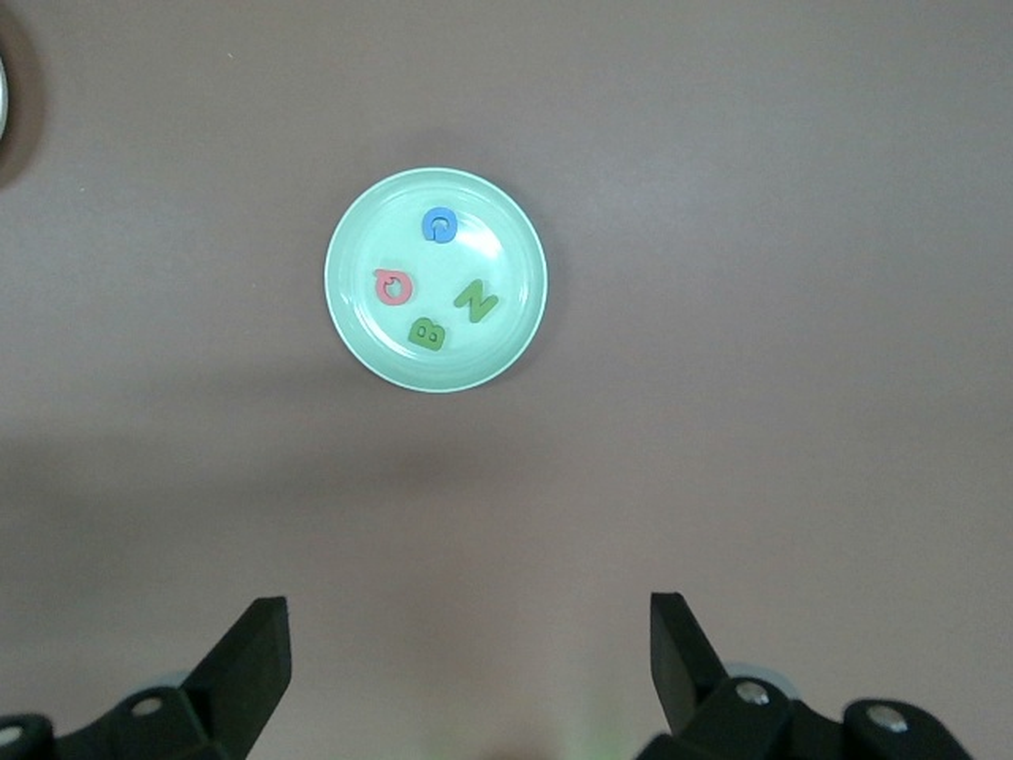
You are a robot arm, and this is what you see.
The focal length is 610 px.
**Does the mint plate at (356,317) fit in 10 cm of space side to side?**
No.

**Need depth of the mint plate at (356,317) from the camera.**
56.3 cm.

